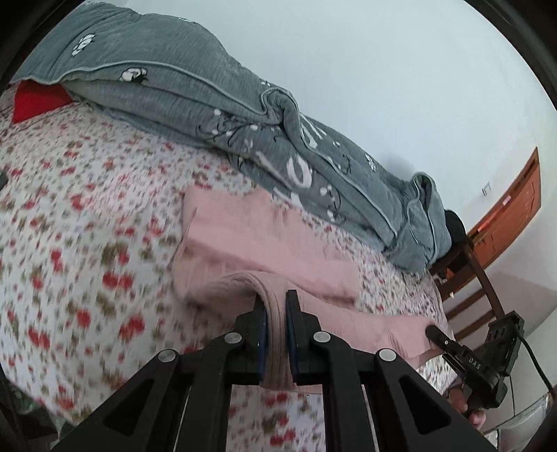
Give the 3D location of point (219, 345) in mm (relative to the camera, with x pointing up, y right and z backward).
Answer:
(-39, -21, -71)

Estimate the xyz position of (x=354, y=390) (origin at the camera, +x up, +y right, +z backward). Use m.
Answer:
(-0.044, 0.023, -0.049)

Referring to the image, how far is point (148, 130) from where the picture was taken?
0.43 m

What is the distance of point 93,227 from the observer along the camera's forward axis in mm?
219

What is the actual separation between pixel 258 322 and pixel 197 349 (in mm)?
176

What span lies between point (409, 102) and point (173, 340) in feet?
3.64

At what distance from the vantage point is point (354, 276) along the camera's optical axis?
464mm

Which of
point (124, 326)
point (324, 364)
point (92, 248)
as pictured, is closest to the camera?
point (324, 364)

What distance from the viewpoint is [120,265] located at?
0.22m

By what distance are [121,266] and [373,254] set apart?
71.7 centimetres

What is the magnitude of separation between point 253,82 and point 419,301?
959 mm

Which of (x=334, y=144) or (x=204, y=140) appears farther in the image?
(x=334, y=144)

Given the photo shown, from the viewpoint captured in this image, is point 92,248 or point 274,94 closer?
point 92,248

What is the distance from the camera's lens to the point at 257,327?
85 millimetres

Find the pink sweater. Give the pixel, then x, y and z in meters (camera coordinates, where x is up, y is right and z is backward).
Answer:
(264, 236), at (0.009, -0.020, -0.393)

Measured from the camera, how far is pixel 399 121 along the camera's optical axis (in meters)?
0.72

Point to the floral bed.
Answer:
(87, 222)

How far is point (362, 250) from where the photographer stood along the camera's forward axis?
0.66 metres

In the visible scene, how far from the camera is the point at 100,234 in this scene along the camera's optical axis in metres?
0.22
